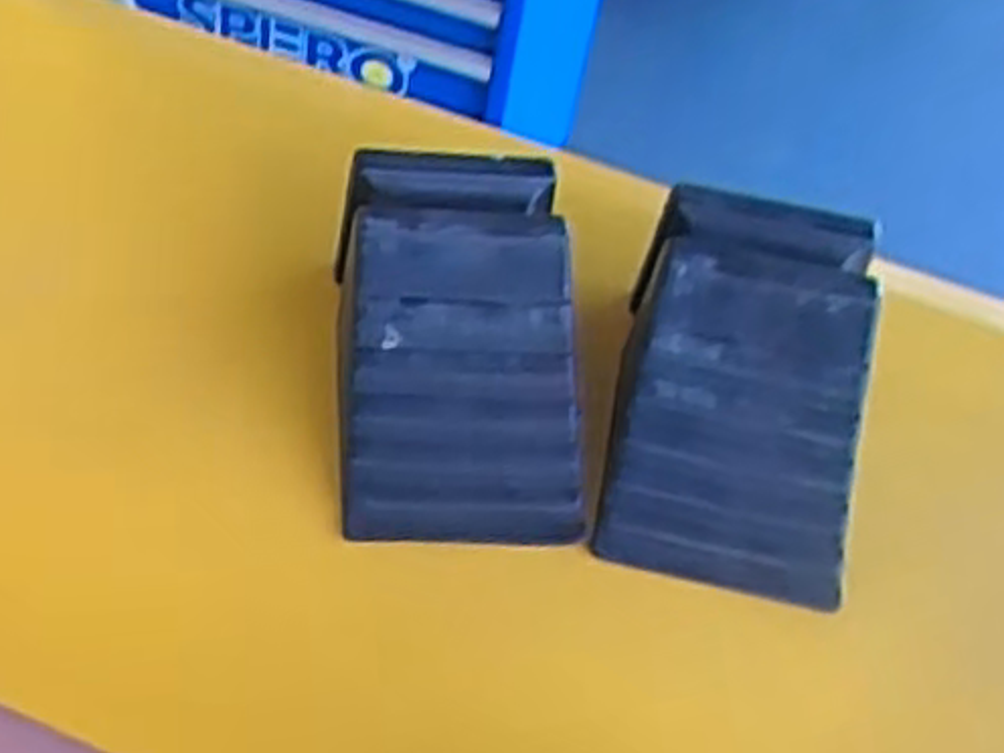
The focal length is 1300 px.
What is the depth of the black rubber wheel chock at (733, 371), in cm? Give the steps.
Endpoints: (778, 201), (711, 586)
Physical size: about 16.5 cm
Apparent size = sqrt((778 - 711)^2 + (586 - 201)^2) = 391 px
Depth = focal length * physical size / apparent size = 1300 * 16.5 / 391 = 54.9 cm
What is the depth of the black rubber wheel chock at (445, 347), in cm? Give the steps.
Endpoints: (462, 155), (460, 542)
Physical size: about 16.6 cm
Apparent size = sqrt((462 - 460)^2 + (542 - 155)^2) = 387 px
Depth = focal length * physical size / apparent size = 1300 * 16.6 / 387 = 55.8 cm
